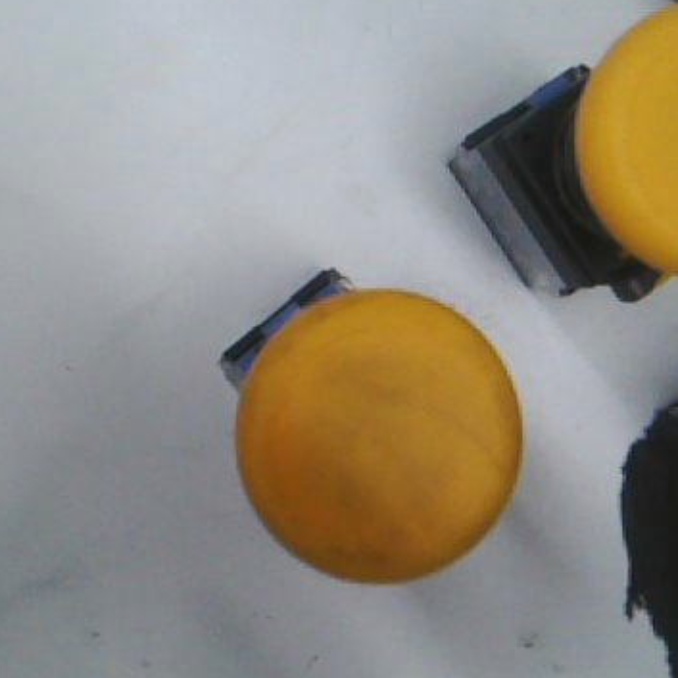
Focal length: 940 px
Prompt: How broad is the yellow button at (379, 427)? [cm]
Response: approximately 3.7cm

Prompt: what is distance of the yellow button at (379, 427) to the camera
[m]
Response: approximately 0.123m

